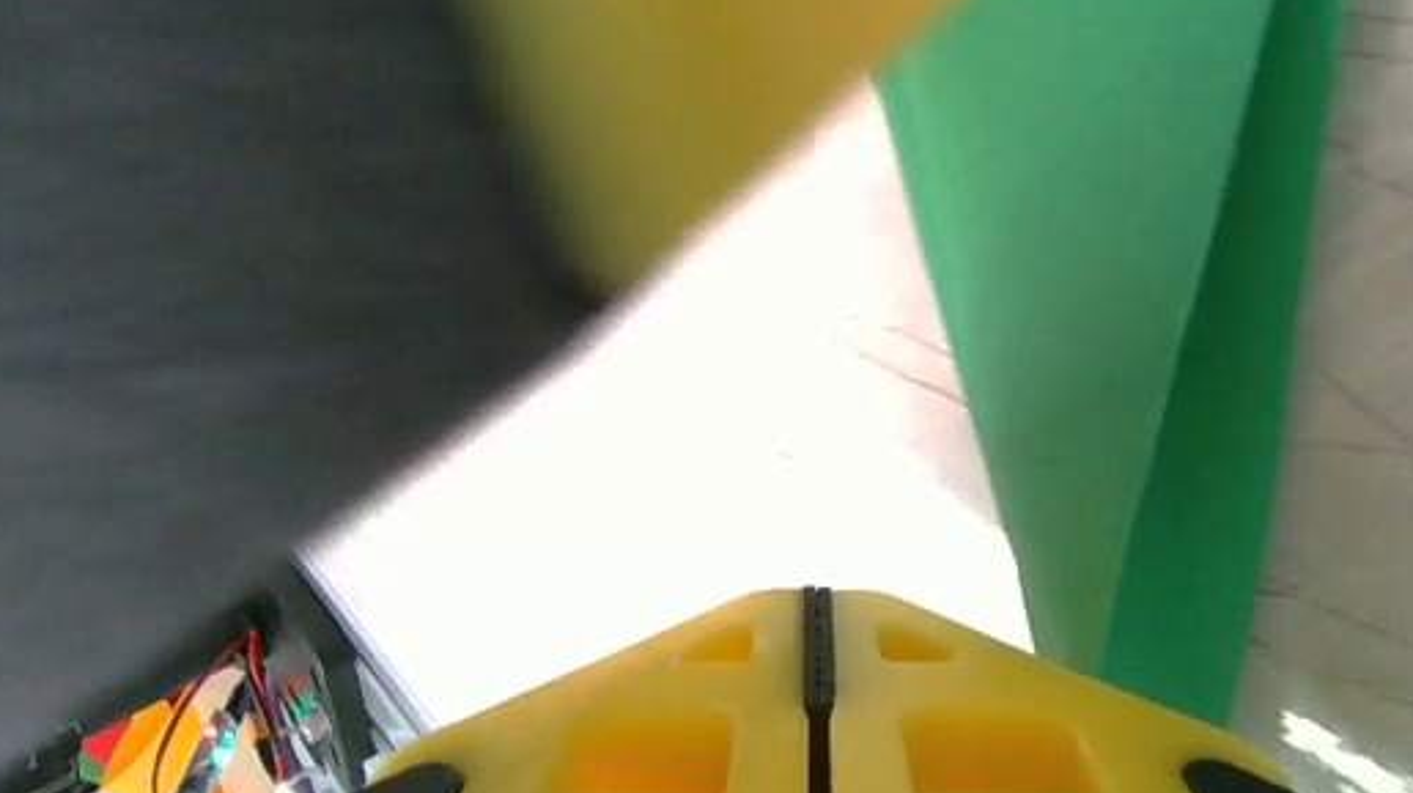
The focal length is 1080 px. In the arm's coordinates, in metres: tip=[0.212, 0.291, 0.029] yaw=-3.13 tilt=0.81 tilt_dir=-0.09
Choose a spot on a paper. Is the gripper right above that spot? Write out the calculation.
Paper: pixel (1145, 264)
Where the gripper would land: (967, 543)
Gap right in the picture ≈ 0.017 m
Gap up in the picture ≈ 0.036 m
Picture right, in the arm's axes = (cos(yaw), sin(yaw)) = (cos(-3.13), sin(-3.13)) = (-1.000, -0.012)
Picture up, in the arm's axes = (-sin(yaw), cos(yaw)) = (0.012, -1.000)
Move = gap right × picture right + gap up × picture up = 0.017 × (-1.000, -0.012) + 0.036 × (0.012, -1.000) = (-0.017, -0.036) m
Target = tip + move = (0.212, 0.291) + (-0.017, -0.036) = (0.195, 0.255) m
Length of the move = √((-0.017)² + (-0.036)²) = 0.040 m
Lined up (within 0.02 m)? 0.040 ≥ 0.02, so no
